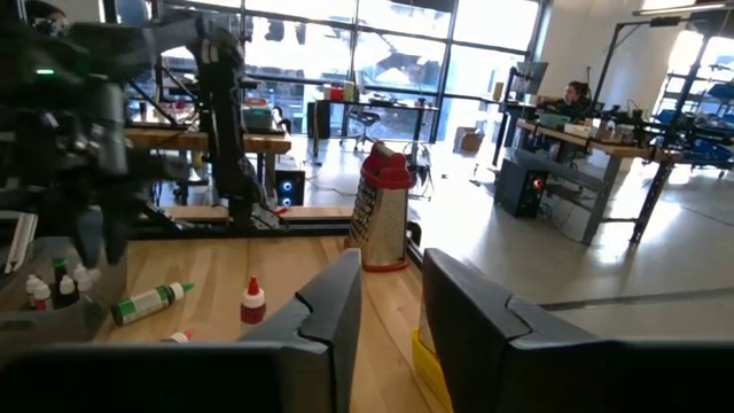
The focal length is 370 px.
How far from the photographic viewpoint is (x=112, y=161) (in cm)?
39.2

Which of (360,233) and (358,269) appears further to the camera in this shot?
(360,233)

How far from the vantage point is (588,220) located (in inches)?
121.81

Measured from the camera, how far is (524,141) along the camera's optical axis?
3.790 metres

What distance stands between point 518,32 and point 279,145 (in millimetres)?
4058

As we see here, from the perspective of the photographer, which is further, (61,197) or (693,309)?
(693,309)

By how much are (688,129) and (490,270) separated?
2.245 meters

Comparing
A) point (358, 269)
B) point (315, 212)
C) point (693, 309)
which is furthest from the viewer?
point (693, 309)

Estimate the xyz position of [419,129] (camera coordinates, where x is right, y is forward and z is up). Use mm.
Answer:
(666, 4578, 899)

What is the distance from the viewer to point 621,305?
2.274m

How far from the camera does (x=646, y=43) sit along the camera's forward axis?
3.600 meters

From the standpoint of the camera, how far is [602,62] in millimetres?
4051

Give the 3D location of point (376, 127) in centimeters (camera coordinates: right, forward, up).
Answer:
(14.9, 462.5, 92.2)

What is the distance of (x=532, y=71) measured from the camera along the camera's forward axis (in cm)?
389.6

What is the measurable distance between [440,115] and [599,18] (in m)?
1.973

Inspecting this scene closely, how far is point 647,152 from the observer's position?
2916 mm

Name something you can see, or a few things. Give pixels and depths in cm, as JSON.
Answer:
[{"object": "small red-capped bottle", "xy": [254, 301], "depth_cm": 48.8}]

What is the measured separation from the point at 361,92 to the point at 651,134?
282.4 centimetres
